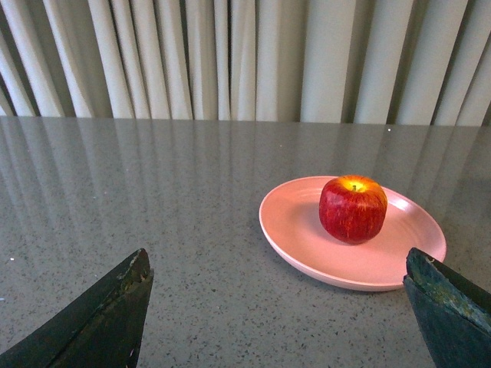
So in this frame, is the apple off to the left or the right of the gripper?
Right.
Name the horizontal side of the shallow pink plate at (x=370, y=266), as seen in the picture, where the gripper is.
Left.
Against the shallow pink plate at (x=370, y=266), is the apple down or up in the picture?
Up.
